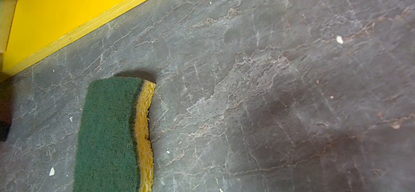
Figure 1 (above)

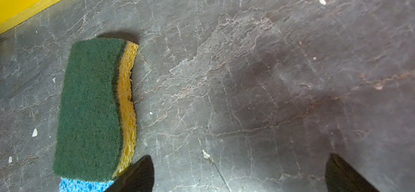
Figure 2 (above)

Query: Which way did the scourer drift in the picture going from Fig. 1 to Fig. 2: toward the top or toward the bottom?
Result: Toward the top
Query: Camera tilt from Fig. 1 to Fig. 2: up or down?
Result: Down
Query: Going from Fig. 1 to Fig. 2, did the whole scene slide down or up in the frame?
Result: Up
